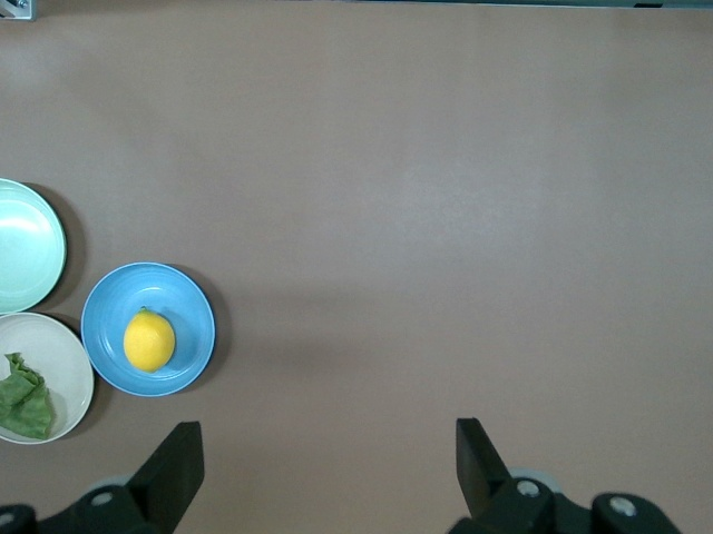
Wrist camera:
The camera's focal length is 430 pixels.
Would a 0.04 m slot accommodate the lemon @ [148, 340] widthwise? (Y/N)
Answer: N
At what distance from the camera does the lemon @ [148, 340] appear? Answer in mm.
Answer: Estimated at 588 mm.
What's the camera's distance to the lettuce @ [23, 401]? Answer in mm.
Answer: It's roughly 641 mm from the lens.
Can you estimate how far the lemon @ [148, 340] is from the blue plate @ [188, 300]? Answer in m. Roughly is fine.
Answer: 0.08 m
